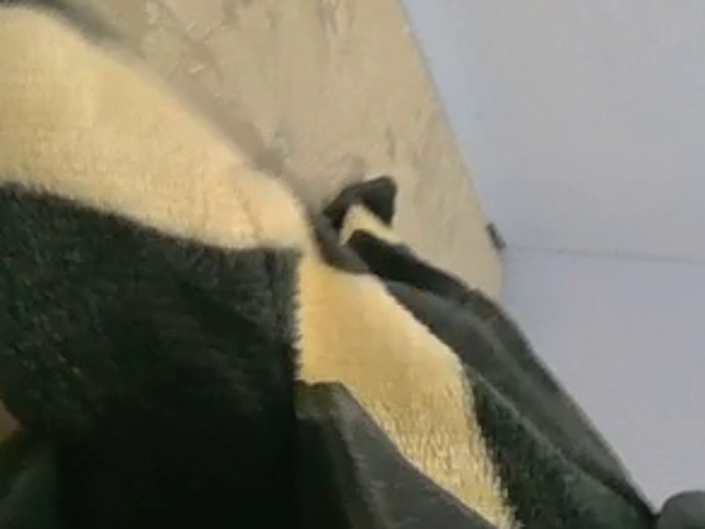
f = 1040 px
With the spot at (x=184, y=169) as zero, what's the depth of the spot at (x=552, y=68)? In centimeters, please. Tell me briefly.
53.7 cm more distance.
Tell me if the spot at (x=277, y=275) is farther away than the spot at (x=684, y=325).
No
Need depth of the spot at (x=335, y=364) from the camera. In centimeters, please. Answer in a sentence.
That's 16.2 cm.
